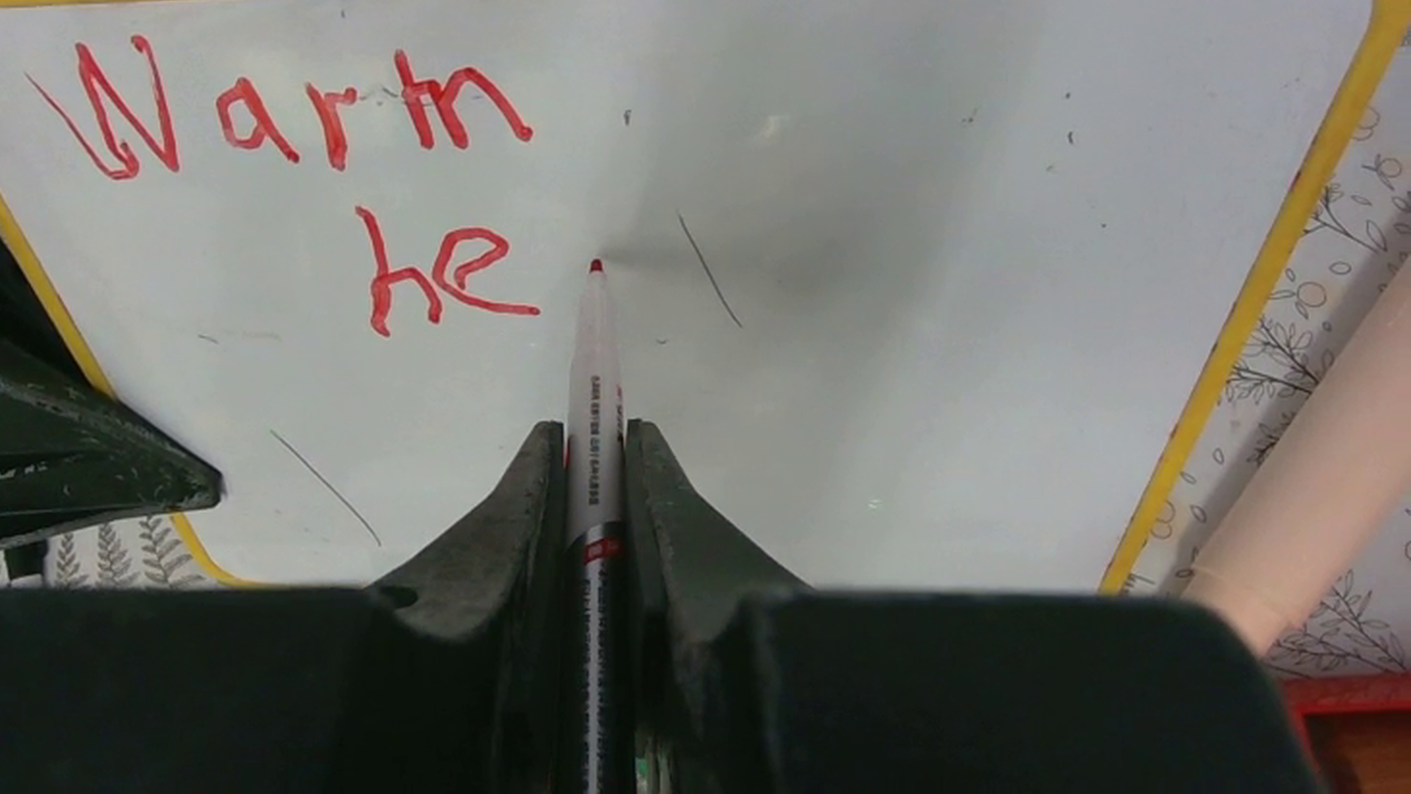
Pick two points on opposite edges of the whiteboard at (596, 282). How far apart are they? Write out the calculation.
Real size ≈ 29.1 cm
Opposite edges: (47, 295), (1251, 267)
Size in pixels = √((1251 - 47)² + (295 - 267)²) = 1204 px
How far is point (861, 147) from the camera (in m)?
0.17
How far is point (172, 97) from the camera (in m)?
0.18
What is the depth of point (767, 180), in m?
0.18
